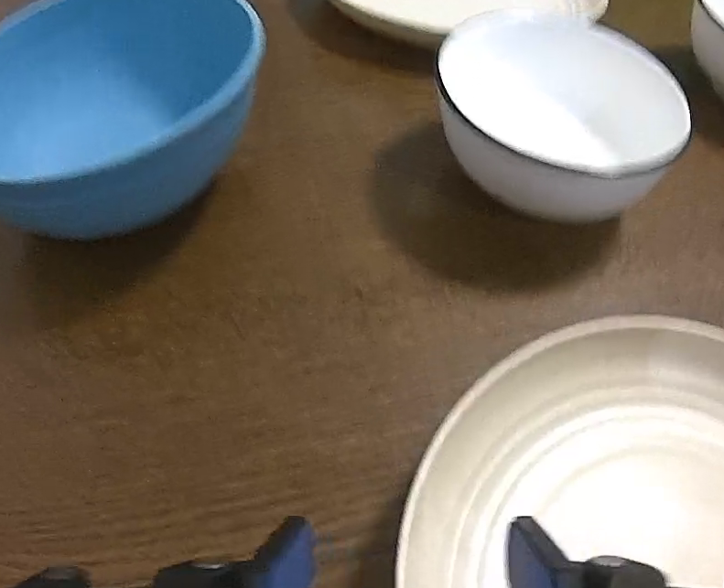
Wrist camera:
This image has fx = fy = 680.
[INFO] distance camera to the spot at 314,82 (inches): 14.5
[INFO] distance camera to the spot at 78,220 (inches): 9.9
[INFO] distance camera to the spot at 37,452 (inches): 9.3
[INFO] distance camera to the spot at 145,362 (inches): 10.3
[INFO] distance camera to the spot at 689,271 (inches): 11.7
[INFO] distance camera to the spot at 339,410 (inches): 9.9
